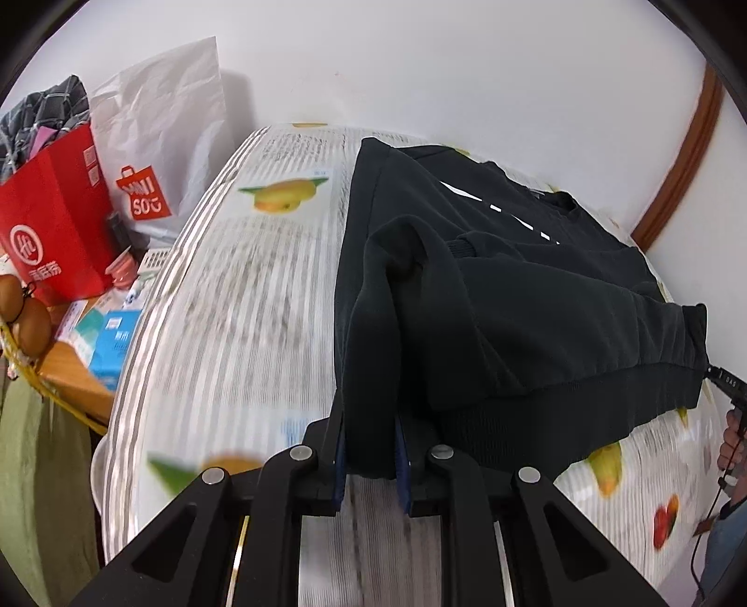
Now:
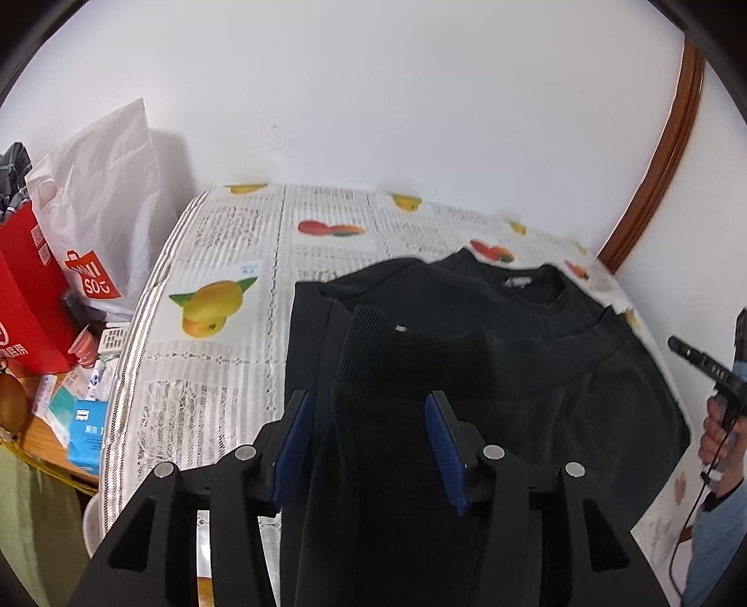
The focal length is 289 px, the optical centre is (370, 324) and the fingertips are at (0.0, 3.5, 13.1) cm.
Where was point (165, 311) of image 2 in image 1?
[233, 199]
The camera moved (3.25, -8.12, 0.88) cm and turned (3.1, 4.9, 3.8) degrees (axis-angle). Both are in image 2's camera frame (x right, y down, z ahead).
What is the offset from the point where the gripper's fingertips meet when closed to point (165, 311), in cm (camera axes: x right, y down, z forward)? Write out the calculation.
Same point in image 1: (233, 199)
Lens distortion: too large to triangulate
Depth: about 20.9 cm
Right of the camera: about -18.3 cm
Down from the camera: about -1.1 cm
From the fingertips = (right, down, depth) - fingertips = (-18.3, -1.1, 20.9) - (0.0, 3.5, 13.1) = (-18.3, -4.6, 7.8) cm
Between the fingers? no
